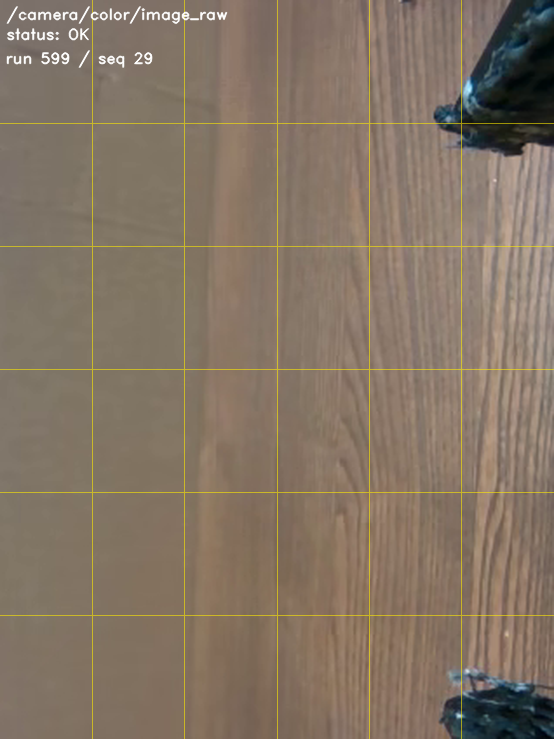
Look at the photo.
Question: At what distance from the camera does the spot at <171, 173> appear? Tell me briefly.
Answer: Somewhere near 24.2 in.

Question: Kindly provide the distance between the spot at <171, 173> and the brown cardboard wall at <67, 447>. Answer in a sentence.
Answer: It comes to 12.0 in.

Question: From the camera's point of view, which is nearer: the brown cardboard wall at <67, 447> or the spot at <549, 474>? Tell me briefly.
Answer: Closer: the spot at <549, 474>

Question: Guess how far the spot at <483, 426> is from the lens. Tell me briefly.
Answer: Around 11.7 in.

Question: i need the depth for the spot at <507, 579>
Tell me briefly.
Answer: Depth: 10.8 in.

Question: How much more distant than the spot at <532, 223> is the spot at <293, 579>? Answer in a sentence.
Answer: My estimate is 6.3 in.

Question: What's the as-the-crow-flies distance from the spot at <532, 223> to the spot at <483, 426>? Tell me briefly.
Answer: Looks like 4.1 in.

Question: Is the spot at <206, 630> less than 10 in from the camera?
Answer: nope

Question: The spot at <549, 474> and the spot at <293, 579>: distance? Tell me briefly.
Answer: Just about 9.6 in.

